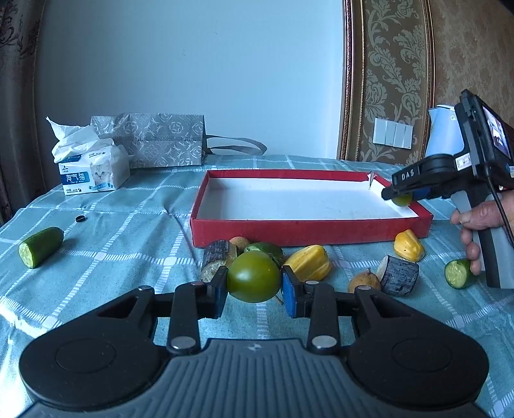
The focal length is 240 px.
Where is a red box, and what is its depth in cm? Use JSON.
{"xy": [284, 208], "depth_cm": 34.4}
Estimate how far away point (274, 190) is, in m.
0.400
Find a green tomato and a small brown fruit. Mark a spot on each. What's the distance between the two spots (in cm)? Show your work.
Green tomato: at (254, 275), depth ~ 12.8 cm
Small brown fruit: at (366, 277), depth ~ 17.4 cm
Difference in the image plane ~ 9.3 cm
Depth difference = 17.4 - 12.8 = 4.6 cm
Straight-line distance = sqrt(difference in the image plane**2 + depth difference**2) = sqrt(9.3**2 + 4.6**2) = 10.4 cm
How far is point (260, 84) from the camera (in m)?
0.706
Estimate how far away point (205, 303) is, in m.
0.095
